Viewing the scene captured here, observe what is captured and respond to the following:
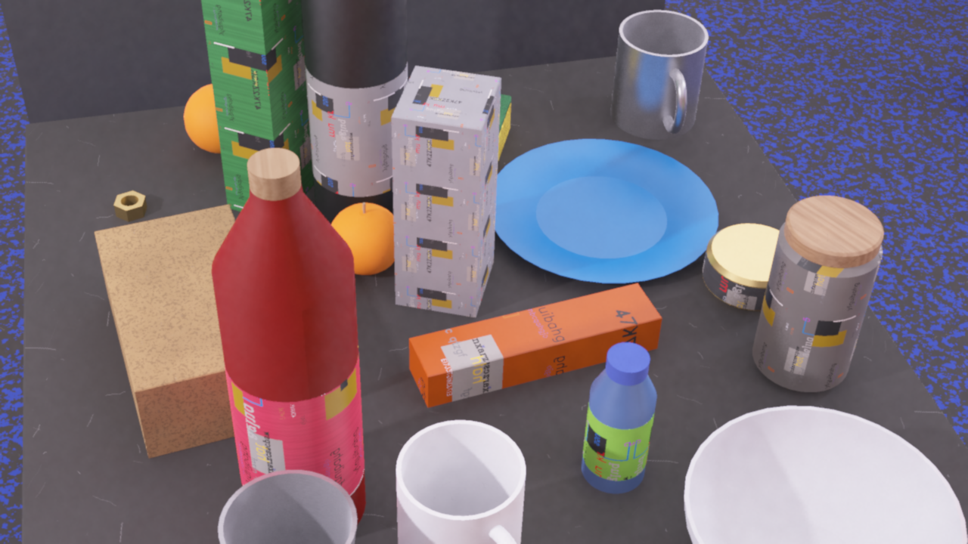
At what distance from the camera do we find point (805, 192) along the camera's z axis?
2.582 meters

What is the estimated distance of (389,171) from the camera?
3.876 ft

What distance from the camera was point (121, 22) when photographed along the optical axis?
4.596ft

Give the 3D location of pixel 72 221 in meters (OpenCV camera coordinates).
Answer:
(-0.377, -0.047, 1.213)

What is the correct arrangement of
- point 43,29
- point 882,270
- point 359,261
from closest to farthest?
1. point 359,261
2. point 43,29
3. point 882,270

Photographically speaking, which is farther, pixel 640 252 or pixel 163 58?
pixel 163 58

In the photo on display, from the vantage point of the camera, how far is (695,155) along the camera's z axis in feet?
4.319

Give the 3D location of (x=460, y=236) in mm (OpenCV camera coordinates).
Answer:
(-19, -29, 1074)

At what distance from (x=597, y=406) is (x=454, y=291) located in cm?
21.6

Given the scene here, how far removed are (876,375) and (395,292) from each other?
0.411m

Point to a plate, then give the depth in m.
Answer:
[603,211], 1.239 m

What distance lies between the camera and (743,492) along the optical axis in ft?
3.190

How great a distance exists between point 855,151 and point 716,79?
35.7 cm

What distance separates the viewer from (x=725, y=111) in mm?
1376

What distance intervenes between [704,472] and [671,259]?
27.6cm

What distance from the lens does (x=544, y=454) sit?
3.339 feet

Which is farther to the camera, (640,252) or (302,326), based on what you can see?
(640,252)

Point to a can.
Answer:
[740,264]

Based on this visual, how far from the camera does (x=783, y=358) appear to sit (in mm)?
1054
